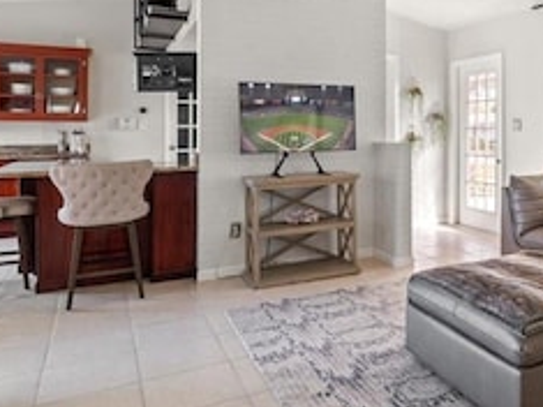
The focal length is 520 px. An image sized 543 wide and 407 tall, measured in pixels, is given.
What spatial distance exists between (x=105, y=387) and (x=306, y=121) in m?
2.49

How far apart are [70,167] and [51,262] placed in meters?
0.91

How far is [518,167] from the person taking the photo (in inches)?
203

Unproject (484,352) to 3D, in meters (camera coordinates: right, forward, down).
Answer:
(0.89, 2.07, 0.61)

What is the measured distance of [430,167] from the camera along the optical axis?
254 inches

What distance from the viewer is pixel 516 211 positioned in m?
3.80

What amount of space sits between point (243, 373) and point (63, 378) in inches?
33.1

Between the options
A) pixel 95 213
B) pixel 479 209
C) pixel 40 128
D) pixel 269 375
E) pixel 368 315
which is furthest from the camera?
pixel 40 128

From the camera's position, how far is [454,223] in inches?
251

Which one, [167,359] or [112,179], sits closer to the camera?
[167,359]

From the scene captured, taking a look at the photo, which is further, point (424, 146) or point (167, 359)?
point (424, 146)

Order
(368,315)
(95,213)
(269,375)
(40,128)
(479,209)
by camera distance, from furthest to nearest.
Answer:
(40,128)
(479,209)
(95,213)
(368,315)
(269,375)

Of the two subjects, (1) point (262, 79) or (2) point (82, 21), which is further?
(2) point (82, 21)

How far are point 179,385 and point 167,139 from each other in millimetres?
4321

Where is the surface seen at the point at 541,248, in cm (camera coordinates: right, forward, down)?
(195, 344, 34)

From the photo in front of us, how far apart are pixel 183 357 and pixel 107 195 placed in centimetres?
137

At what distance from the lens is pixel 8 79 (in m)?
6.80

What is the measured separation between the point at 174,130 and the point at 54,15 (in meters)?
2.09

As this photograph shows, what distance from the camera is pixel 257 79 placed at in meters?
4.48

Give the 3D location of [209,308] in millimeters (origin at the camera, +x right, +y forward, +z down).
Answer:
(-324, 3876, 673)

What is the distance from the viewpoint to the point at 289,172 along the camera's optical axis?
4661 mm

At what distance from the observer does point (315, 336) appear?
3.16 metres

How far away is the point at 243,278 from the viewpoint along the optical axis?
4516mm
